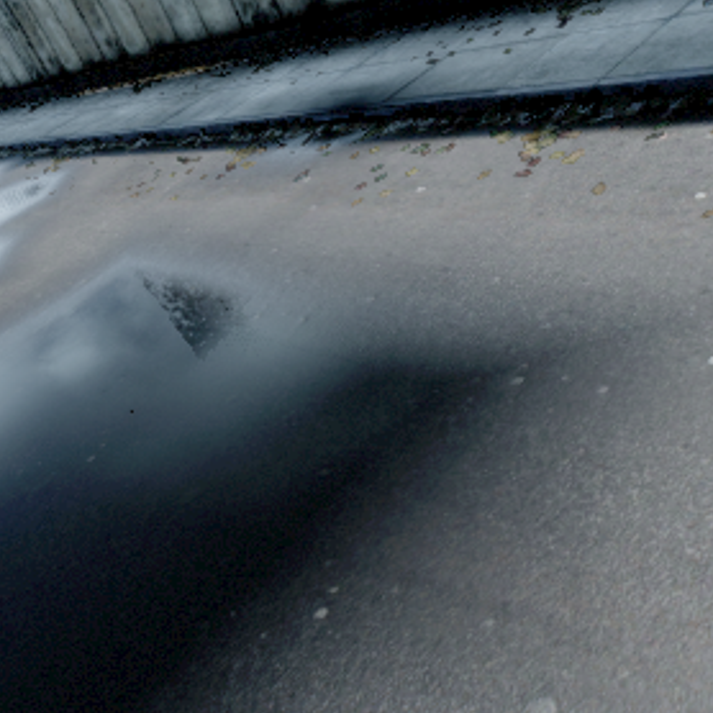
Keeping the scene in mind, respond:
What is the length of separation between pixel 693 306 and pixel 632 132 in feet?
8.77

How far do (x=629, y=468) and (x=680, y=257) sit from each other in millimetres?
1776

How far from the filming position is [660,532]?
3470 millimetres

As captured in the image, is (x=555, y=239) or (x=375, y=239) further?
(x=375, y=239)

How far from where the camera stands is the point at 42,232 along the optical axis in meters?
11.7

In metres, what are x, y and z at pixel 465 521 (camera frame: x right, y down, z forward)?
(0.51, 0.77, 3.94)

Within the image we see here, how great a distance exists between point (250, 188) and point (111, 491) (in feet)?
16.5

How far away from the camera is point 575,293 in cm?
512

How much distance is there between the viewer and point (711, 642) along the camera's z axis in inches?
119

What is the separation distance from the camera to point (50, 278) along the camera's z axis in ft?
31.8

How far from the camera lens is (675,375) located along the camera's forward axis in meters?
4.19

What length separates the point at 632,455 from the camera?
12.7 feet

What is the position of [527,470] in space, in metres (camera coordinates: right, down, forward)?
(0.83, 0.54, 4.05)

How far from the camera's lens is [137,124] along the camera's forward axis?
14.6m

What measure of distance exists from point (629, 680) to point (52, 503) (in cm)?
392

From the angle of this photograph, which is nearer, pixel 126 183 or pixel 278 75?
pixel 126 183

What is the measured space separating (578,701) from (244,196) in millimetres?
7332

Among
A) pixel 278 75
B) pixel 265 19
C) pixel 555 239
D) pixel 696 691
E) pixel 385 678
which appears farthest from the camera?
pixel 265 19

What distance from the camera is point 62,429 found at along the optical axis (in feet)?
20.8

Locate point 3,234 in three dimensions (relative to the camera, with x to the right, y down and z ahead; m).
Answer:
(-5.44, -1.91, 12.47)

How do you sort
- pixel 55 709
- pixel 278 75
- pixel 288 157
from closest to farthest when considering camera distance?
pixel 55 709 → pixel 288 157 → pixel 278 75

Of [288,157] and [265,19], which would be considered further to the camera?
[265,19]

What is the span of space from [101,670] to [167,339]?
3334mm
